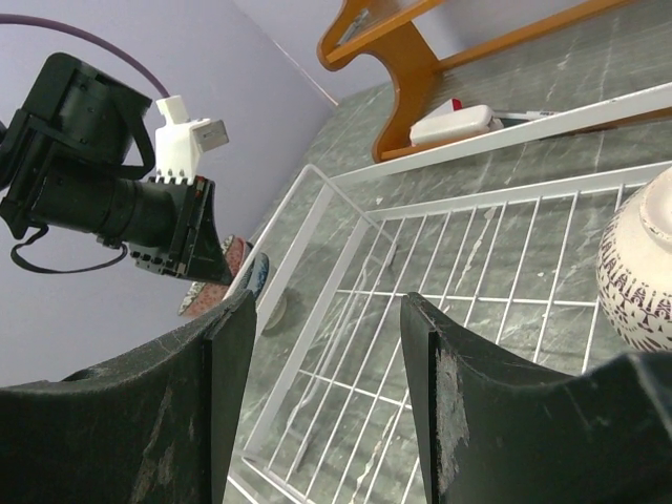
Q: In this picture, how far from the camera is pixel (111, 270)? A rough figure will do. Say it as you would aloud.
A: Six hundred eighty-seven millimetres
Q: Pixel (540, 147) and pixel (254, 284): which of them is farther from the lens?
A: Pixel (254, 284)
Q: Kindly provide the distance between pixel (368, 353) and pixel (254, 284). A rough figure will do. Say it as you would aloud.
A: One hundred sixty-six millimetres
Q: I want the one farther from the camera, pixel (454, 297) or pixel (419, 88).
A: Pixel (419, 88)
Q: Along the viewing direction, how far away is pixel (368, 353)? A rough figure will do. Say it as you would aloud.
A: Three hundred ninety-four millimetres
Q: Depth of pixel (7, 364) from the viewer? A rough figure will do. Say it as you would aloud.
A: Six hundred nineteen millimetres
